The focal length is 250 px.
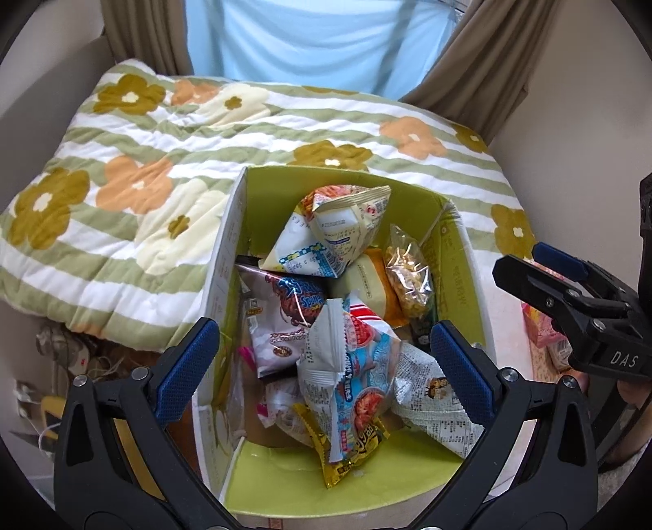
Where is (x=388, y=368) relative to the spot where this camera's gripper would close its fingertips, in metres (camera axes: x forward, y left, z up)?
(0.037, -0.046, -0.051)

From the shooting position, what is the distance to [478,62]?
2.619 ft

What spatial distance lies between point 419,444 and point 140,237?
27.35 inches

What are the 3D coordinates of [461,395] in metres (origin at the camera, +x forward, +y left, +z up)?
(0.075, -0.053, -0.056)

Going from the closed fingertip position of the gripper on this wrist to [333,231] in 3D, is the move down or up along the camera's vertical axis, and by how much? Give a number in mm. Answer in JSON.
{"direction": "up", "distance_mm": 52}

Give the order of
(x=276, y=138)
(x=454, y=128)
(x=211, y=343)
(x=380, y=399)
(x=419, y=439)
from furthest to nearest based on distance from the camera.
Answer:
1. (x=454, y=128)
2. (x=276, y=138)
3. (x=419, y=439)
4. (x=380, y=399)
5. (x=211, y=343)

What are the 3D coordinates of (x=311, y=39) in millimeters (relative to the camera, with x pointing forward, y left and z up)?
(853, 68, 982)

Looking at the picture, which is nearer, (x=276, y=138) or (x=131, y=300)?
(x=131, y=300)

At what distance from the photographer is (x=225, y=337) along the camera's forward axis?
0.203 m

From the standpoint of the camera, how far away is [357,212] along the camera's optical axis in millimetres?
225

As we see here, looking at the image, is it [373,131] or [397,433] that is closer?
[397,433]

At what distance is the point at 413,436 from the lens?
0.228m

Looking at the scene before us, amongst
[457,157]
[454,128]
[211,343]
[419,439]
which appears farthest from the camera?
[454,128]

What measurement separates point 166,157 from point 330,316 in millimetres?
774

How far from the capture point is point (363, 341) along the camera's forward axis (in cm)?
16.1

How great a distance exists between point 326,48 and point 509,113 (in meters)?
0.996

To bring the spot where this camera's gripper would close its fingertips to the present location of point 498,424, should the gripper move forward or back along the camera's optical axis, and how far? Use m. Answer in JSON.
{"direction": "back", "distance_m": 0.086}

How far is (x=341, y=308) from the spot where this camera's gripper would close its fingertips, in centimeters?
3.0

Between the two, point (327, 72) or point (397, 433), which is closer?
point (397, 433)

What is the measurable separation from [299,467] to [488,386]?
22.8 cm

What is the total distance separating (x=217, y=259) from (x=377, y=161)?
722mm

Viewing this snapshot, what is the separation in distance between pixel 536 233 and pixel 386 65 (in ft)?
3.550

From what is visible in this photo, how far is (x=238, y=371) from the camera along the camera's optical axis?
241 mm

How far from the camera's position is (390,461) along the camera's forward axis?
0.187 m

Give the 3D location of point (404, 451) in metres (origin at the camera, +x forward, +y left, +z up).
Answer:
(0.203, -0.087, -0.221)

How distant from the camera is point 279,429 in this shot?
0.224 m

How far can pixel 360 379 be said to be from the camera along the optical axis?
157 mm
